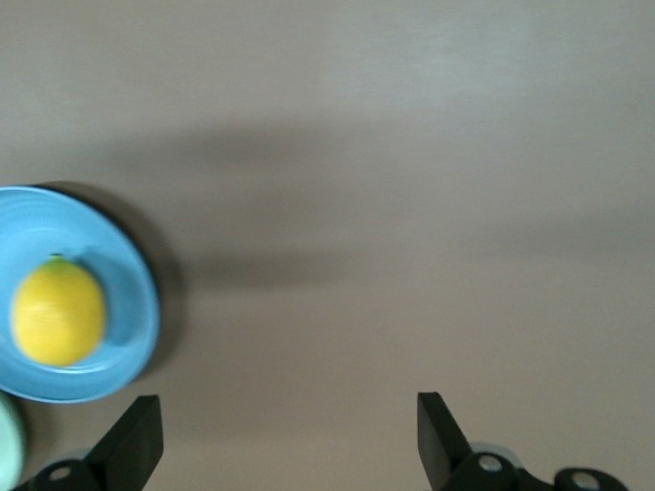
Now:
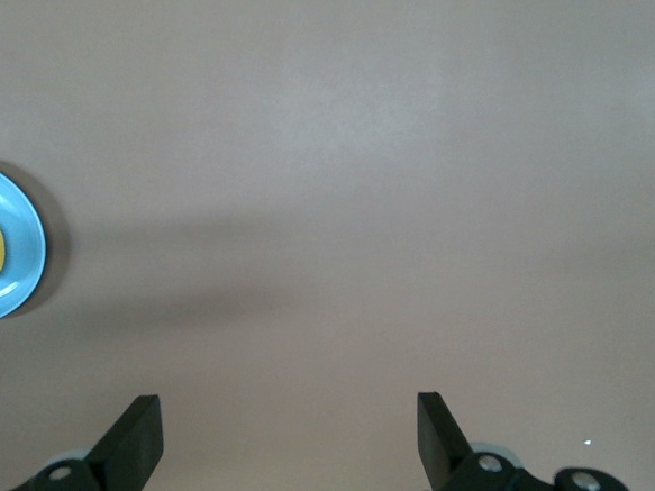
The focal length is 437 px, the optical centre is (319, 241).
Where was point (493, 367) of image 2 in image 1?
out of view
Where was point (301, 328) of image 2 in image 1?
[499, 419]
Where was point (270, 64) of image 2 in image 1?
[497, 27]
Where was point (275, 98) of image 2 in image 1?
[500, 85]
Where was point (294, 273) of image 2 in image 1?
[499, 348]
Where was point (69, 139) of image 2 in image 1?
[181, 157]
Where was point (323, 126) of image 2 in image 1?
[573, 130]
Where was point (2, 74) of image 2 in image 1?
[87, 63]
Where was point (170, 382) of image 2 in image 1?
[313, 473]
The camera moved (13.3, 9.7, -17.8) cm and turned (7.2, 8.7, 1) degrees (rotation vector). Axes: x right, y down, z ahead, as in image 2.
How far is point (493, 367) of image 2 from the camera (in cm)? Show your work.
In image 1: out of view, so can't triangulate
Depth ≈ 61.3 cm
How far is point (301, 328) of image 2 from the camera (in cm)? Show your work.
In image 1: (499, 419)
Lens distortion: small
Without the rotation = (499, 419) rotated by (-7.2, -8.7, -1) degrees = (437, 473)
Disparity in y = 473 − 328 = 145 px
Pixels from centre = 473 − 241 = 232 px
Depth = (focal length × move down − pixels from centre × move ahead) ÷ disparity = (437 × 9.7 − 232 × (-17.8)) ÷ 145 = (4238.9 − (-4129.6)) ÷ 145 = 8368.5 ÷ 145 = 57.7 cm
